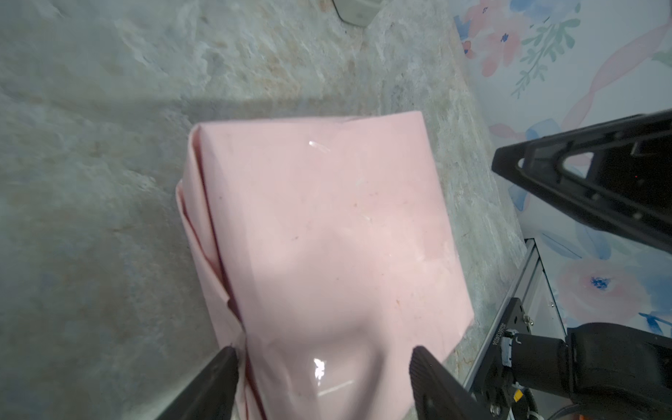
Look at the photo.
Q1. delta depth point (333, 228) vs point (426, 391)?
A1. 2.7 cm

Q2. Point (254, 230) is how far from the camera?
A2. 8.8 cm

Q3. Depth reading at point (308, 89)?
A3. 22.2 cm

Q4. Point (505, 192) is how far from the camera?
A4. 50.9 cm

Q5. Distance from point (154, 288) to point (426, 391)?
A5. 13.3 cm

Q6. Find out if point (323, 179) is farther than 21 cm from the camera
Answer yes or no.
A6. no

Q7. What is the distance between the camera and point (154, 288)?
A7. 12.3 cm

Q8. Can you estimate how far point (308, 89) is from point (323, 179)?
A8. 14.5 cm

